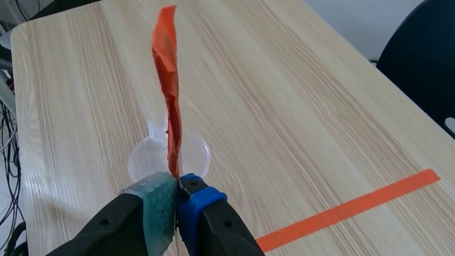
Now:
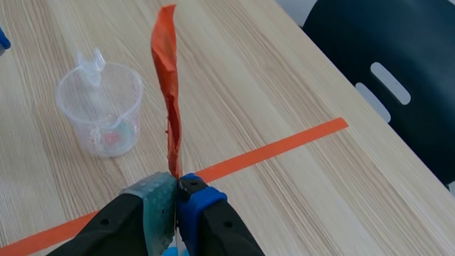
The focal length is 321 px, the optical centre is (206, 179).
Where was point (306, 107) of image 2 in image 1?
[386, 158]
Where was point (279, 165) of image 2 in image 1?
[356, 227]
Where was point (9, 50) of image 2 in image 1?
[90, 115]
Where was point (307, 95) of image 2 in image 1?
[387, 144]
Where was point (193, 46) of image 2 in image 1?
[260, 98]
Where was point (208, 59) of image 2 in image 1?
[275, 110]
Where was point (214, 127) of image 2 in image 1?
[284, 185]
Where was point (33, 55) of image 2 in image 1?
[109, 118]
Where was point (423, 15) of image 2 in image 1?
out of view
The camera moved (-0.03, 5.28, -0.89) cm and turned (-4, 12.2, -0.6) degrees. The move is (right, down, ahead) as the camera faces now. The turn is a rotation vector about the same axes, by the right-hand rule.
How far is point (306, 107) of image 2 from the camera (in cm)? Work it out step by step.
In image 1: (386, 158)
Lens distortion: small
With the camera's turn undone = (386, 158) rotated by (4, -12.2, 0.6) degrees = (306, 140)
Parallax in y = 140 - 107 = 33 px
Pixels from centre = 140 - 179 = -39 px
Depth = (focal length * move down - pixels from centre * move ahead) / parallax = (321 * 5.28 - (-39) * (-0.89)) / 33 = (1694.88 - 34.71) / 33 = 1660.17 / 33 = 50.3 cm
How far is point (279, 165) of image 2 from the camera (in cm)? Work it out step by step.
In image 1: (356, 227)
Lens distortion: small
With the camera's turn undone = (356, 227) rotated by (4, -12.2, 0.6) degrees = (278, 203)
Parallax in y = 203 - 165 = 38 px
Pixels from centre = 203 - 179 = 24 px
Depth = (focal length * move down - pixels from centre * move ahead) / parallax = (321 * 5.28 - 24 * (-0.89)) / 38 = (1694.88 - (-21.36)) / 38 = 1716.24 / 38 = 45.2 cm
